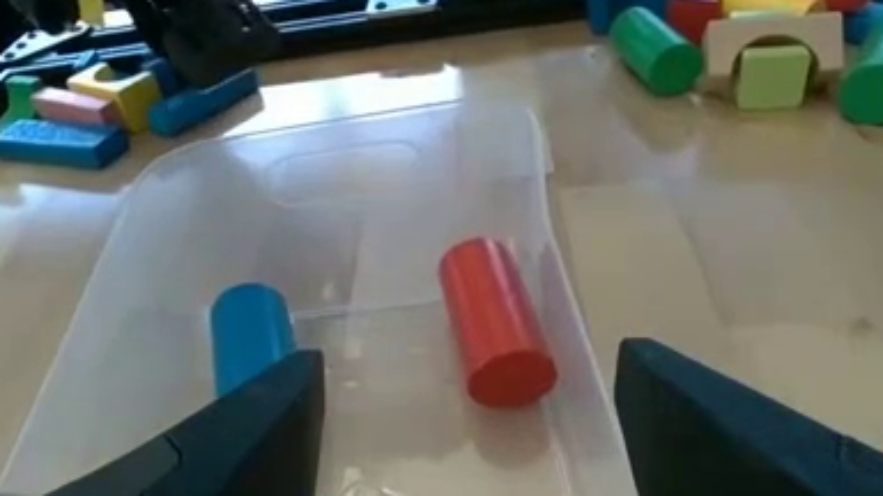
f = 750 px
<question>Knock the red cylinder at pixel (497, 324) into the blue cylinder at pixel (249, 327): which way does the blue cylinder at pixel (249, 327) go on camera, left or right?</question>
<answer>Left.</answer>
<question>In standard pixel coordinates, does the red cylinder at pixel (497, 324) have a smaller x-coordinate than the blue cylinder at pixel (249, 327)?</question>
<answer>No.</answer>
